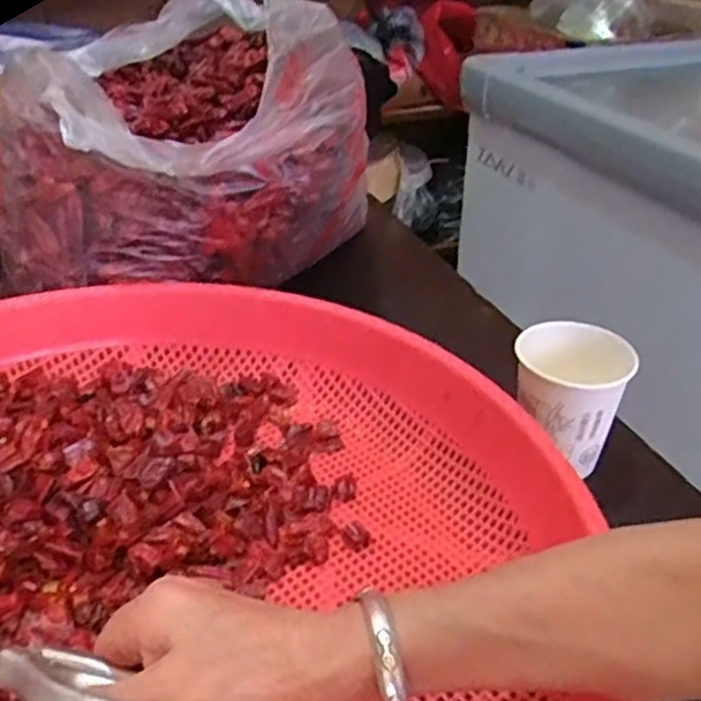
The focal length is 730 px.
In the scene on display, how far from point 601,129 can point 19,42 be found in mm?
1419

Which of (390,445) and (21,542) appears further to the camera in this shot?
(390,445)

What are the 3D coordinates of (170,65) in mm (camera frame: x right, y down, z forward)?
(-181, -287, 741)

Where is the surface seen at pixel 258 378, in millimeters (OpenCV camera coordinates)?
(-69, 21, 553)

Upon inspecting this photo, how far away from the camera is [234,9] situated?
0.678m

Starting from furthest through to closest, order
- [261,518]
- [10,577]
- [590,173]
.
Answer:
[590,173]
[261,518]
[10,577]

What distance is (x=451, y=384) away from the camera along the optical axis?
1.517 feet

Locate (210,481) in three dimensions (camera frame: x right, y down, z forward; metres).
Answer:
(-0.085, 0.079, 0.444)

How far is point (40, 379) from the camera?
1.765ft

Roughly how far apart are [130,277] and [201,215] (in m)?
0.074

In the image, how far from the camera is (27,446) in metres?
0.440

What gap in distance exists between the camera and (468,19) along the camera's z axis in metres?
1.671

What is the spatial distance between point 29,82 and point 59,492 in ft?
1.114

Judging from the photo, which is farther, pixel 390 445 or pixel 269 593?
pixel 390 445

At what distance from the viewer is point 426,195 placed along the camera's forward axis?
6.978 ft

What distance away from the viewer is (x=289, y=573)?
1.335 feet

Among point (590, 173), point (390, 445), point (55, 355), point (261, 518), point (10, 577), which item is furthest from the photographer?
point (590, 173)

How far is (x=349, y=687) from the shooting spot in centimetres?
27.4

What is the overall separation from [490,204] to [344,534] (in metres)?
1.003

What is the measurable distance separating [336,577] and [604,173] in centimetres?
80.7

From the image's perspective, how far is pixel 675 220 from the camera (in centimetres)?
88.9

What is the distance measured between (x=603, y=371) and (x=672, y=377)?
743 mm

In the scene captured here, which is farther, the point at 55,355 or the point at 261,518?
the point at 55,355
